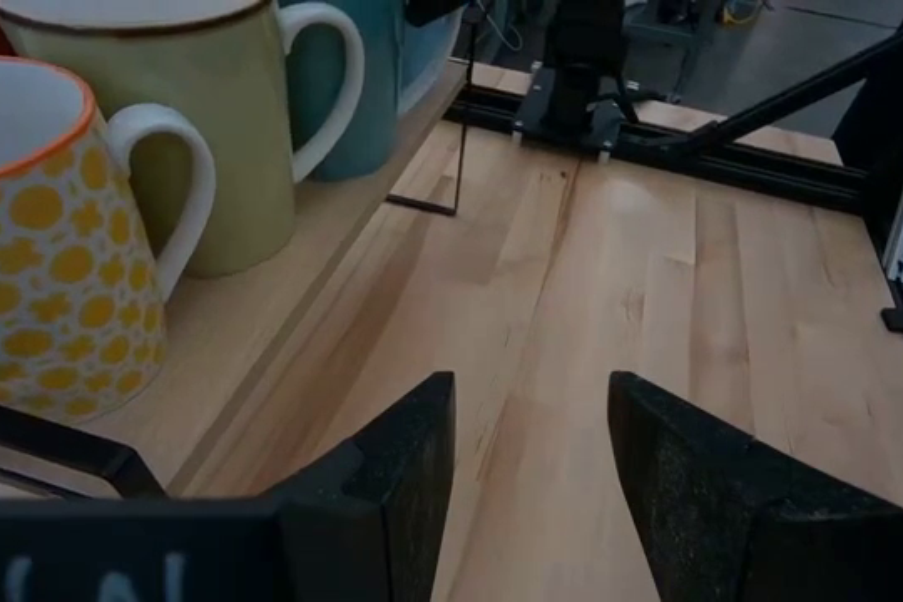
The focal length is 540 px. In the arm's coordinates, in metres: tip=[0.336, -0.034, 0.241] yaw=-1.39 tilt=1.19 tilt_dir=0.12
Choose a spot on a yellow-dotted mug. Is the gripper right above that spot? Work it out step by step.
Yellow-dotted mug: pixel (61, 283)
Going straight down, the gripper lands: below the image
Error right in the image ≈ -0.134 m
Error up in the image ≈ 0.054 m
Image right, in the arm's axes = (cos(yaw), sin(yaw)) = (cos(-1.39), sin(-1.39)) = (0.180, -0.984)
Image up, in the arm's axes = (-sin(yaw), cos(yaw)) = (0.984, 0.180)
Move = error right * image right + error up * image up = -0.134 * (0.180, -0.984) + 0.054 * (0.984, 0.180) = (0.029, 0.142) m
Target = tip + move = (0.336, -0.034) + (0.029, 0.142) = (0.365, 0.108) m
Length of the move = sqrt(0.029^2 + 0.142^2) = 0.145 m
Lined up (within 0.02 m)? 0.145 >= 0.02, so no
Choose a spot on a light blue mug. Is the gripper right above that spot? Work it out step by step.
Light blue mug: pixel (422, 52)
Going straight down, the gripper lands: below the image
Error right in the image ≈ -0.053 m
Error up in the image ≈ 0.344 m
Image right, in the arm's axes = (cos(yaw), sin(yaw)) = (cos(-1.39), sin(-1.39)) = (0.180, -0.984)
Image up, in the arm's axes = (-sin(yaw), cos(yaw)) = (0.984, 0.180)
Move = error right * image right + error up * image up = -0.053 * (0.180, -0.984) + 0.344 * (0.984, 0.180) = (0.329, 0.114) m
Target = tip + move = (0.336, -0.034) + (0.329, 0.114) = (0.665, 0.080) m
Length of the move = sqrt(0.329^2 + 0.114^2) = 0.348 m
Lined up (within 0.02 m)? 0.348 >= 0.02, so no
